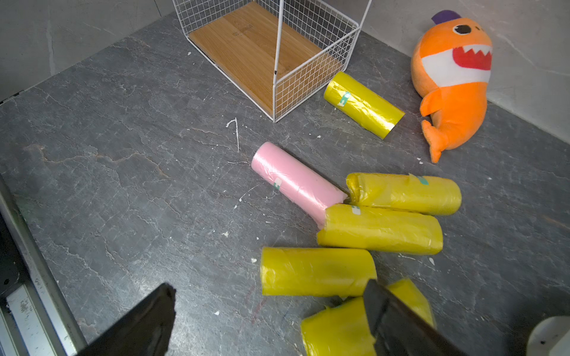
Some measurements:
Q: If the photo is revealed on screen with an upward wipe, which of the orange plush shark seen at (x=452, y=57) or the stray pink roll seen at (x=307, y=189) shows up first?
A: The stray pink roll.
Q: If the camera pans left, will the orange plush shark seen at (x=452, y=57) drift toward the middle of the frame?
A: No.
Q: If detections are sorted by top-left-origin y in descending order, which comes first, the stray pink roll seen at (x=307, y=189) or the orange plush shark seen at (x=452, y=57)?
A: The stray pink roll.
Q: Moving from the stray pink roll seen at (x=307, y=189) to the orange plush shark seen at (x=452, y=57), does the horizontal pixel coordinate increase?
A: Yes.
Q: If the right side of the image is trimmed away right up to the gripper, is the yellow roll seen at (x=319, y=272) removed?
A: Yes.
